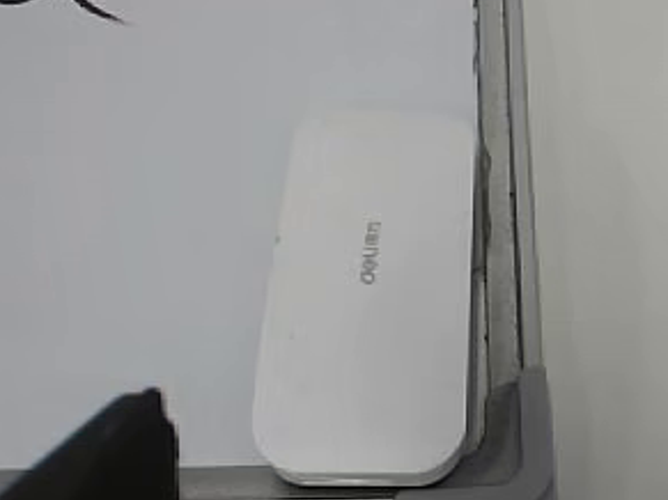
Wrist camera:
Operator: What's the distance to point (152, 280) from the camera position? Give it in cm. Round it.
Robot: 38 cm
Operator: depth of point (584, 386)
Give it in cm. Round it.
Robot: 35 cm
Operator: How much larger is the depth of point (175, 198) than that of point (283, 310)? Give it in cm. Round it.
Robot: 6 cm
Operator: From this vantage point, how far off is point (581, 448)? Give it in cm. Round it.
Robot: 34 cm
